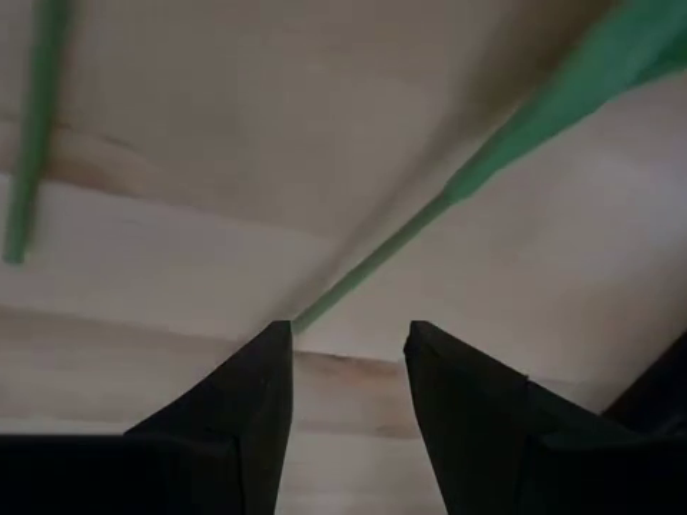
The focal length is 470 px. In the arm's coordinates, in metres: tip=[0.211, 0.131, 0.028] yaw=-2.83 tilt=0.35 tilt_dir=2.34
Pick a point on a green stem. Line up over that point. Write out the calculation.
Green stem: pixel (381, 258)
Spot straight below the gripper: (329, 252)
Error right in the image ≈ 0.016 m
Error up in the image ≈ -0.004 m
Image right, in the arm's axes = (cos(yaw), sin(yaw)) = (cos(-2.83), sin(-2.83)) = (-0.952, -0.307)
Image up, in the arm's axes = (-sin(yaw), cos(yaw)) = (0.307, -0.952)
Move = error right · image right + error up · image up = 0.016 · (-0.952, -0.307) + (-0.004) · (0.307, -0.952) = (-0.016, -0.001) m
New position = tip + move = (0.211, 0.131) + (-0.016, -0.001) = (0.195, 0.130) m
Length of the move = √((-0.016)² + (-0.001)²) = 0.016 m
Lined up already (within 0.02 m)? 0.016 < 0.02, so yes
